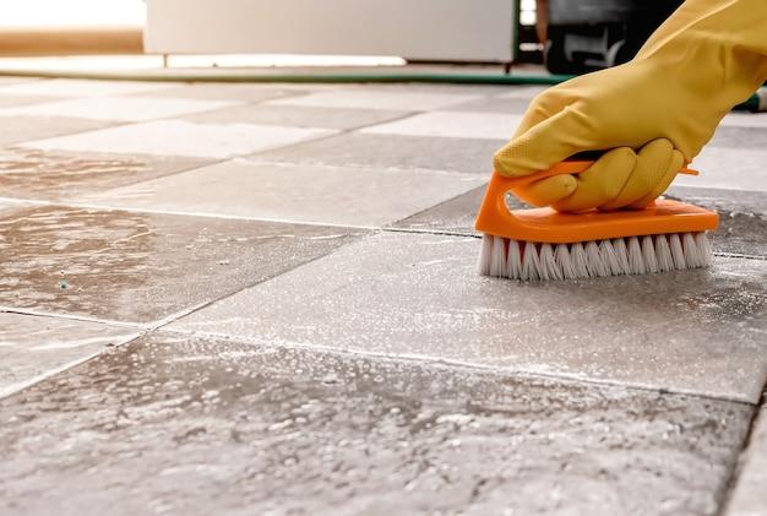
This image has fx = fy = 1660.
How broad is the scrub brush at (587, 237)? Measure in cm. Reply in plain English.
A gripper closing on the scrub brush at (587, 237) needs an opening of about 6.9cm.

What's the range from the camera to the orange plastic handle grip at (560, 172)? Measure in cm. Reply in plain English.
The orange plastic handle grip at (560, 172) is at a depth of 100.4cm.

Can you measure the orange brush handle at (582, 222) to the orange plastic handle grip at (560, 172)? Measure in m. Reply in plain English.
The real-world distance between the orange brush handle at (582, 222) and the orange plastic handle grip at (560, 172) is approximately 0.036m.

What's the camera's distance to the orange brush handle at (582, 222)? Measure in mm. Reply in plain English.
From the lens, the orange brush handle at (582, 222) is about 1017mm away.

